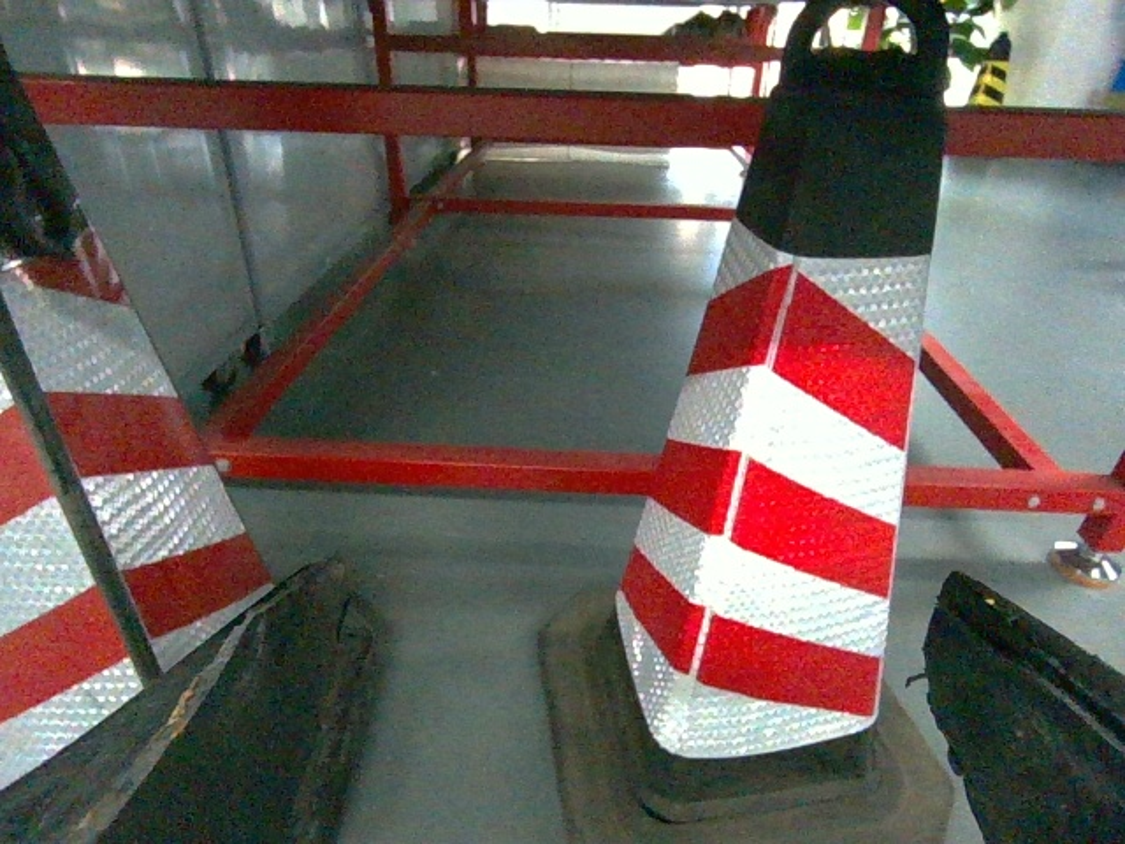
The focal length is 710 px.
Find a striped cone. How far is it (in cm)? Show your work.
Location: (756, 584)
Opposite edges: (691, 365), (911, 391)
Size in pixels = sqrt((911 - 691)^2 + (391 - 365)^2) = 222 px
True size: about 15.6 cm
Distance from the camera = focal length * true size / size in pixels = 710 * 15.6 / 222 = 49.9 cm
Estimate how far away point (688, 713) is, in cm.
57.8
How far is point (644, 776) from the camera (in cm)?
63.2
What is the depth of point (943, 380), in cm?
116.3
